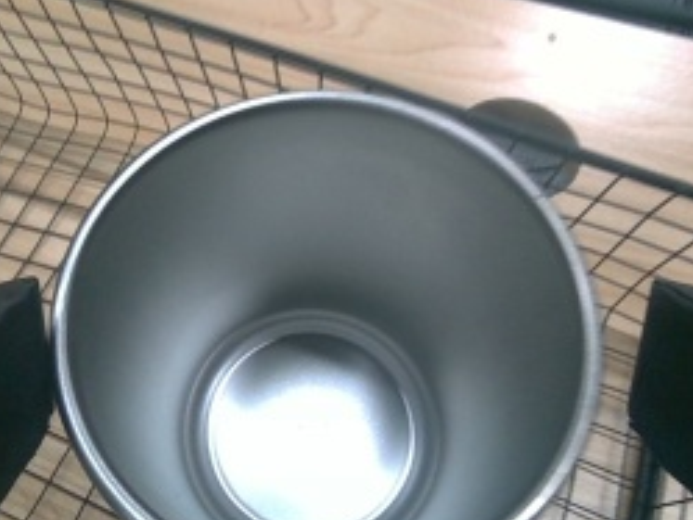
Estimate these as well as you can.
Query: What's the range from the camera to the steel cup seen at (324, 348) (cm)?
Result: about 13.1 cm
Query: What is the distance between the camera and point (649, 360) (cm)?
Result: about 8.7 cm
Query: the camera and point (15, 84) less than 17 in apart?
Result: yes
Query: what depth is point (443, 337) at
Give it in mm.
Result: about 116 mm
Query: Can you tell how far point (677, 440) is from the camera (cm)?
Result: about 8.4 cm
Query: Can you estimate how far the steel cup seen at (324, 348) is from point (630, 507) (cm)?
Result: about 11.5 cm
